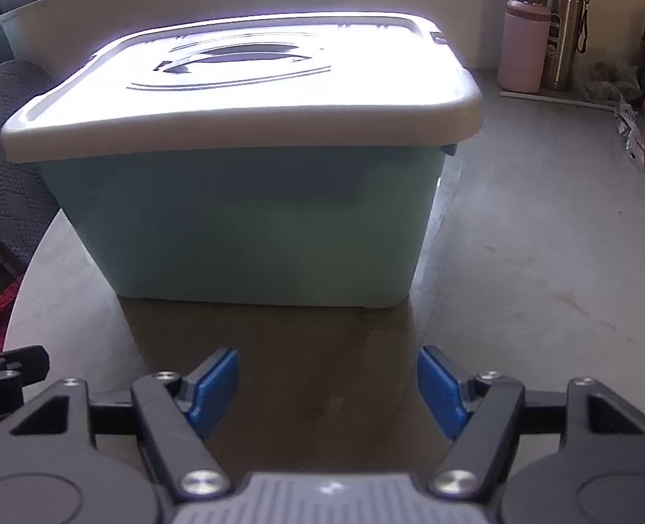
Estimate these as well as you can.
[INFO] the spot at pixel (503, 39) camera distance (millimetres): 674
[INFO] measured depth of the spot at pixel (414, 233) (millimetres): 298
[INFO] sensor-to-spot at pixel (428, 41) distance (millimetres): 291
